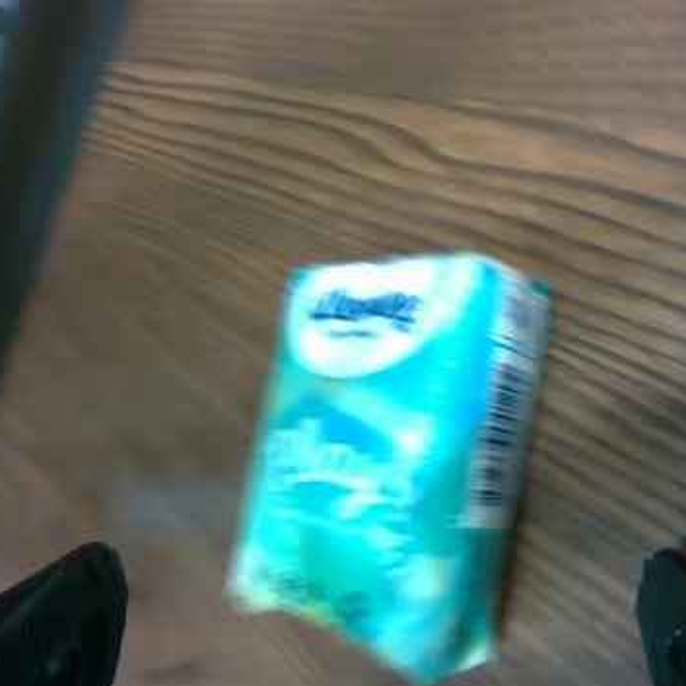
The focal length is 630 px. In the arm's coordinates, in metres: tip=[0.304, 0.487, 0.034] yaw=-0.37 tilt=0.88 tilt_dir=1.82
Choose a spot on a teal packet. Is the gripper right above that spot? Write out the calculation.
Teal packet: at (389, 440)
Where the gripper would land: (427, 572)
Offset right in the picture: about -0.006 m
Offset up in the picture: about 0.021 m
Picture right, in the arm's axes = (cos(yaw), sin(yaw)) = (cos(-0.37), sin(-0.37)) = (0.932, -0.362)
Picture up, in the arm's axes = (-sin(yaw), cos(yaw)) = (0.362, 0.932)
Move = offset right * picture right + offset up * picture up = -0.006 * (0.932, -0.362) + 0.021 * (0.362, 0.932) = (0.002, 0.022) m
Goal = tip + move = (0.304, 0.487) + (0.002, 0.022) = (0.306, 0.509) m
Length of the move = sqrt(0.002^2 + 0.022^2) = 0.022 m
Lined up (within 0.02 m)? 0.022 >= 0.02, so no
